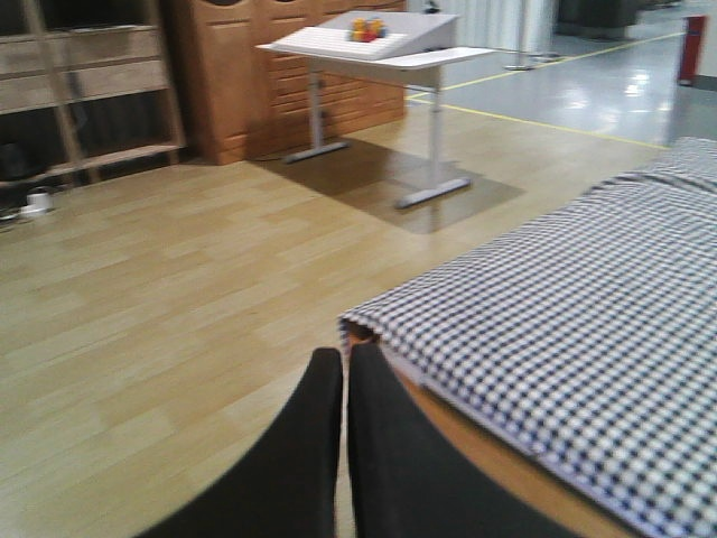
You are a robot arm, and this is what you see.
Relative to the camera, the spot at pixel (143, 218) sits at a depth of 2.6 metres.
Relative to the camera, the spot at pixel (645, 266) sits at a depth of 1.0 metres.
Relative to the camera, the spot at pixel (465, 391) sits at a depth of 0.8 metres.
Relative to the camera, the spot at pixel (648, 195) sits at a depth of 1.4 metres.
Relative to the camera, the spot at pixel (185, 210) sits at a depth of 2.7 metres.
